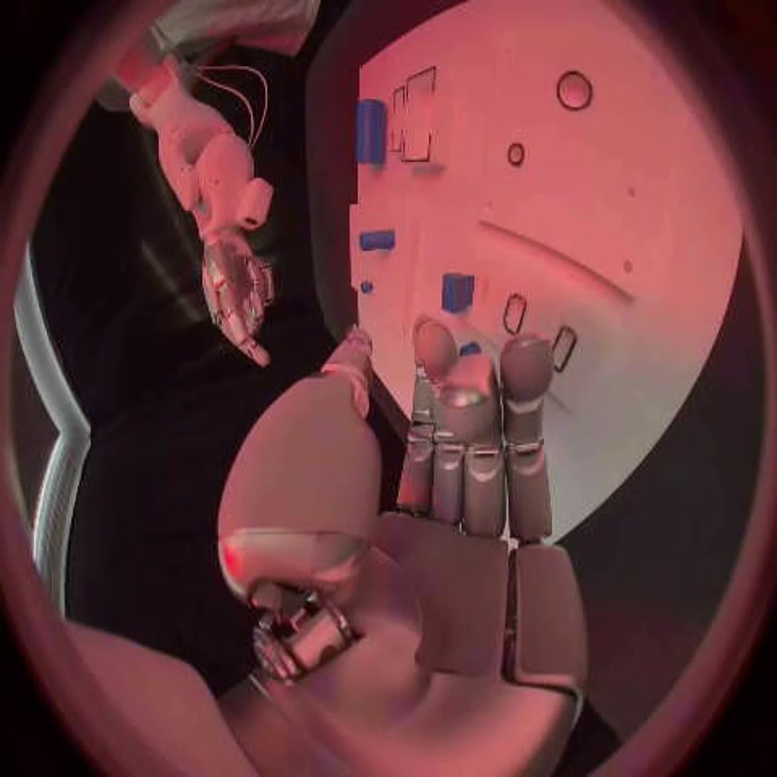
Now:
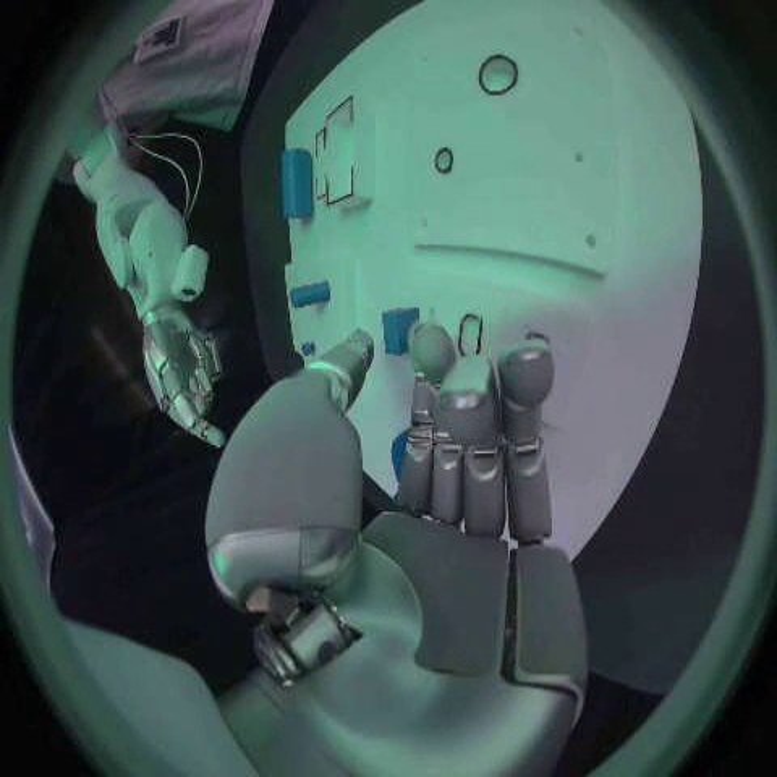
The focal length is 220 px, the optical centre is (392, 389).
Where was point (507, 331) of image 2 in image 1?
[545, 318]
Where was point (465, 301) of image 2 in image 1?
[515, 283]
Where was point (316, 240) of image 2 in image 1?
[385, 189]
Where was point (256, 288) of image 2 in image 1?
[316, 219]
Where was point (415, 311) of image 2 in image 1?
[472, 279]
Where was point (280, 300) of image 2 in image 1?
[342, 235]
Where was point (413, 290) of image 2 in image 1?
[472, 260]
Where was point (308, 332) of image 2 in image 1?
[368, 272]
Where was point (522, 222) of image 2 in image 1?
[573, 232]
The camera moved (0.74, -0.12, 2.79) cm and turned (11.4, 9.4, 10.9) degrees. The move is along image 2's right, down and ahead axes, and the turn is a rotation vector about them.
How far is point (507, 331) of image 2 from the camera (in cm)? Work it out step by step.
Match in image 1: (545, 318)
Lens distortion: too large to triangulate
Depth by eye ≈ 10.8 cm
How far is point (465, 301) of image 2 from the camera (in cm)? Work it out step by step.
Match in image 1: (515, 283)
Lens distortion: too large to triangulate
Depth by eye ≈ 12.2 cm
